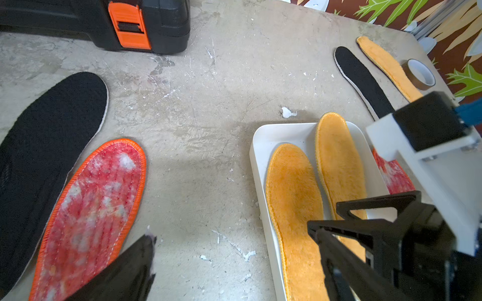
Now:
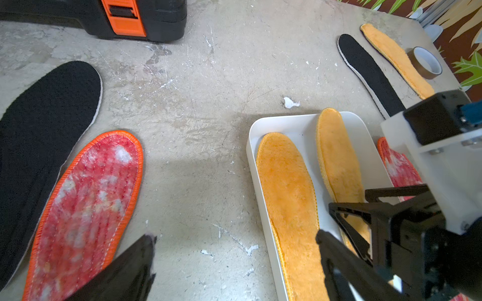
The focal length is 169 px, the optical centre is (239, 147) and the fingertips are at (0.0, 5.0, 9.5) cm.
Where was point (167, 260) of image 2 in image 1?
[167, 265]
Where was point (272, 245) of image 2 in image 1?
[273, 249]
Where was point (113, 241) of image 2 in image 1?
[116, 245]
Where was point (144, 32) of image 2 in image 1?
[149, 45]
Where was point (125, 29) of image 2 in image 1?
[132, 42]
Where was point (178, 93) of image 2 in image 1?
[180, 102]
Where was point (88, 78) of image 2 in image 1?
[95, 88]
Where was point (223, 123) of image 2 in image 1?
[223, 132]
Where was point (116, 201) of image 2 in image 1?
[120, 206]
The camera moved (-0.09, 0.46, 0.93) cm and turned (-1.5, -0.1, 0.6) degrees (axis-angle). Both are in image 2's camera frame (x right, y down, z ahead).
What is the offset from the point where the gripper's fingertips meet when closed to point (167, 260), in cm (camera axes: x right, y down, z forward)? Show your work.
Same point in image 1: (167, 265)
Lens distortion: small
Without the rotation = (167, 265) rotated by (1.5, 0.1, -0.6) degrees = (170, 259)
Parallax in x = 170 - 167 = 3 px, too small to triangulate
Estimated depth: about 17.2 cm
Right of the camera: about -7.3 cm
Down from the camera: about 10.8 cm
From the fingertips = (right, down, depth) - fingertips = (-7.3, 10.8, 17.2) - (0.0, 5.0, 9.5) = (-7.3, 5.8, 7.7) cm
Between the fingers? no
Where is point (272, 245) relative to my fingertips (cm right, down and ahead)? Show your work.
Same point in image 1: (273, 249)
Lens distortion: small
Without the rotation = (273, 249) rotated by (1.5, 0.1, -0.6) degrees = (274, 243)
Parallax in x = 274 - 272 = 2 px, too small to triangulate
Estimated depth: about 17.6 cm
Right of the camera: about 3.4 cm
Down from the camera: about 9.5 cm
From the fingertips = (right, down, depth) - fingertips = (3.4, 9.5, 17.6) - (0.0, 5.0, 9.5) = (3.4, 4.5, 8.1) cm
Between the fingers? no
